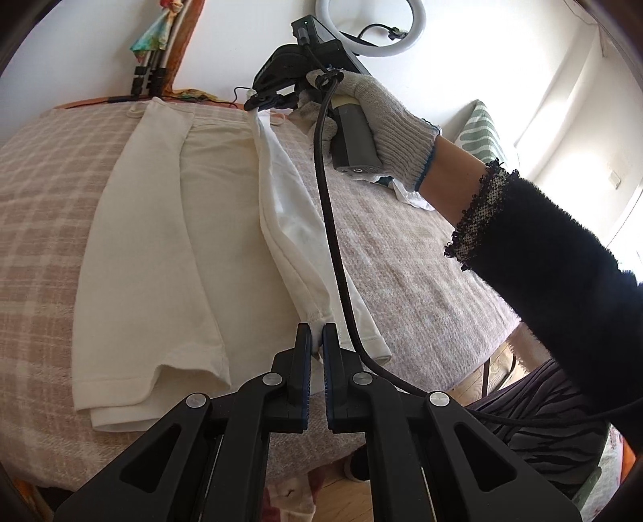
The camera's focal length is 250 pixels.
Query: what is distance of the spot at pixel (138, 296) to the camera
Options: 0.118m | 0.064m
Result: 0.118m
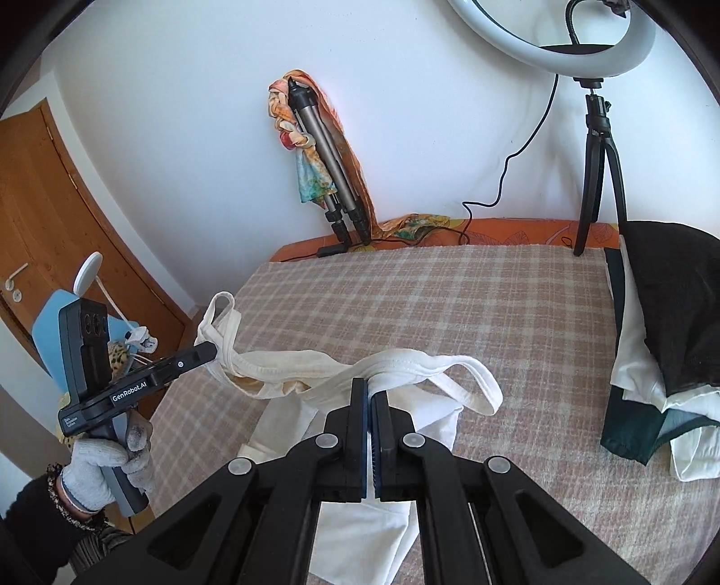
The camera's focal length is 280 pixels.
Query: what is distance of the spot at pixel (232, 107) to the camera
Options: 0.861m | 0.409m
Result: 0.409m
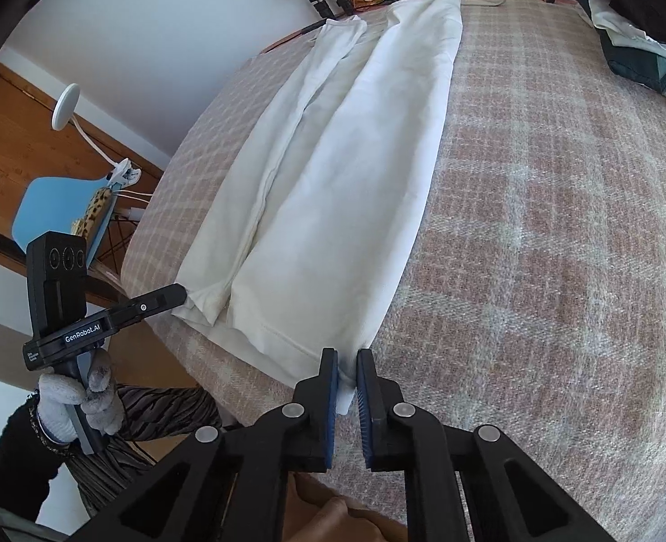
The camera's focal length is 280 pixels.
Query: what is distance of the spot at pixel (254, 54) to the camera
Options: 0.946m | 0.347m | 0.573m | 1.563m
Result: 0.573m
